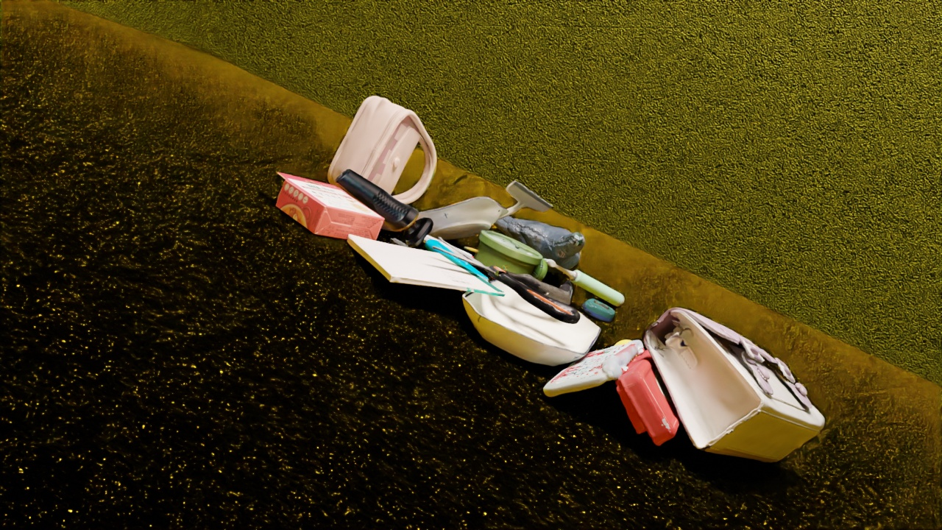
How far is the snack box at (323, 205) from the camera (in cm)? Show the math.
Edge pixels: (277, 198), (383, 224)
True span across the line of sight: about 15.7 cm
Span in the image = sqrt((383 - 277)^2 + (224 - 198)^2) = 109 px
Focal length: about 680 px
Depth = focal length * true span / span in the image = 680 * 15.7 / 109 = 97.9 cm
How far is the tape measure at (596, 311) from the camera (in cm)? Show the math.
Edge pixels: (584, 302), (613, 318)
True span across the line of sight: about 5.9 cm
Span in the image = sqrt((613 - 584)^2 + (318 - 302)^2) = 33 px
Depth = focal length * true span / span in the image = 680 * 5.9 / 33 = 121.6 cm
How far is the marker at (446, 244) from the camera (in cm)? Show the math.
Edge pixels: (393, 241), (474, 257)
True span across the line of sight: about 13.9 cm
Span in the image = sqrt((474 - 393)^2 + (257 - 241)^2) = 83 px
Depth = focal length * true span / span in the image = 680 * 13.9 / 83 = 113.9 cm
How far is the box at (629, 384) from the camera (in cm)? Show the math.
Edge pixels: (552, 377), (676, 433)
True span across the line of sight: about 14.7 cm
Span in the image = sqrt((676 - 552)^2 + (433 - 377)^2) = 136 px
Depth = focal length * true span / span in the image = 680 * 14.7 / 136 = 73.5 cm
